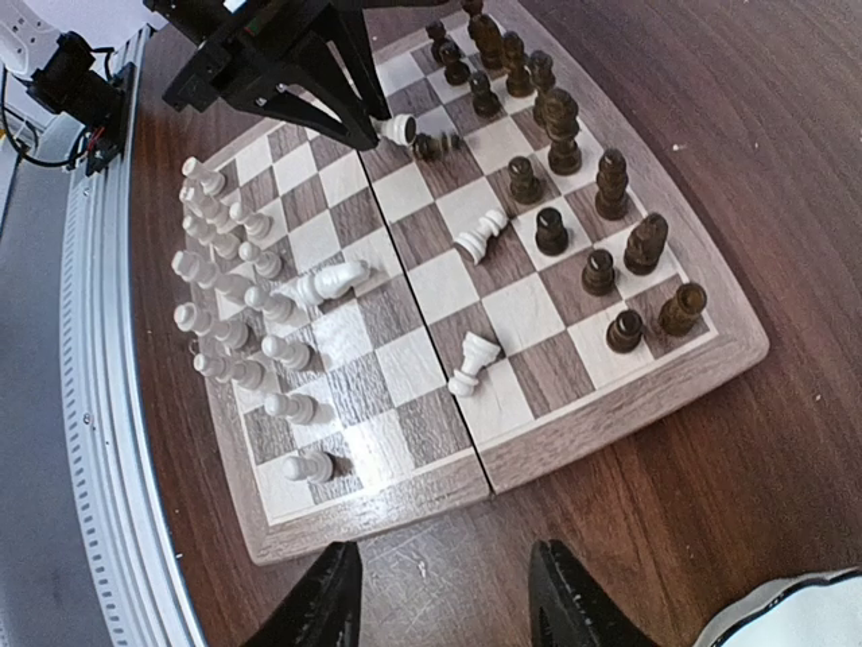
the white pawn seen at (267, 263) left/right of gripper: left
the dark pawn seen at (648, 239) in-plane TCP correction (cm): right by 8.0; up by 5.0
